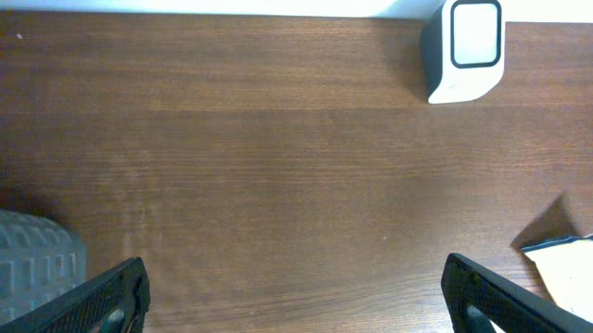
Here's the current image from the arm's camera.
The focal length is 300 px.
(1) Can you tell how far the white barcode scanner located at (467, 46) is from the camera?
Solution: In this image, the depth of the white barcode scanner located at (467, 46) is roughly 392 millimetres.
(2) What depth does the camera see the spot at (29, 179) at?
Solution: From the lens, the spot at (29, 179) is about 377 millimetres away.
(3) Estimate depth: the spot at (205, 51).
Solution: The camera is separated from the spot at (205, 51) by 430 millimetres.
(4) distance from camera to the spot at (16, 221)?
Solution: Measured from the camera, the spot at (16, 221) is 281 millimetres away.
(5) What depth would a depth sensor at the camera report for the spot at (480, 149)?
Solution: Relative to the camera, the spot at (480, 149) sits at a depth of 442 millimetres.
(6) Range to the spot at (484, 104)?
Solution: The camera sees the spot at (484, 104) at a depth of 456 millimetres.
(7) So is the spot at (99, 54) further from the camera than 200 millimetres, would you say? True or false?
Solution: True.
